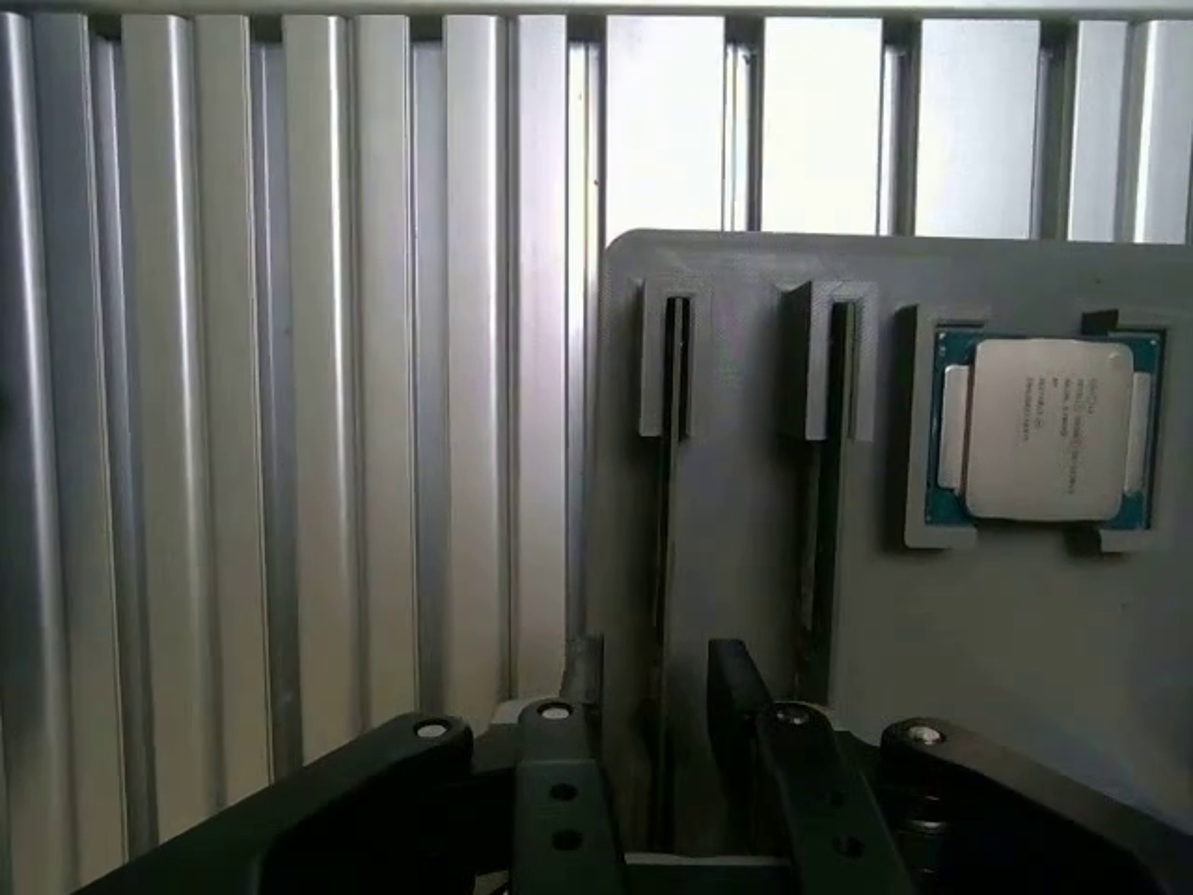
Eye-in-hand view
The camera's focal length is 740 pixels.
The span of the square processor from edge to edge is 5.1 cm.
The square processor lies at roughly 16.8 cm from the camera.
